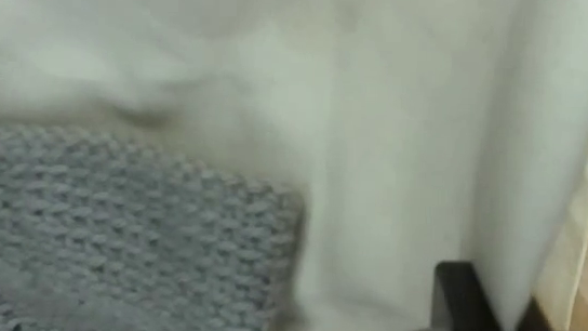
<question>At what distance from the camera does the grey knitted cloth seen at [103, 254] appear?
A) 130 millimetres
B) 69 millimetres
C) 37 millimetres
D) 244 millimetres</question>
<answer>D</answer>
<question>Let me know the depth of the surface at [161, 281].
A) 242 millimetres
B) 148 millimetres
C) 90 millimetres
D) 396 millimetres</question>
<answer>A</answer>
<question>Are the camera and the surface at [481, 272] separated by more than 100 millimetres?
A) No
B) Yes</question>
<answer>B</answer>
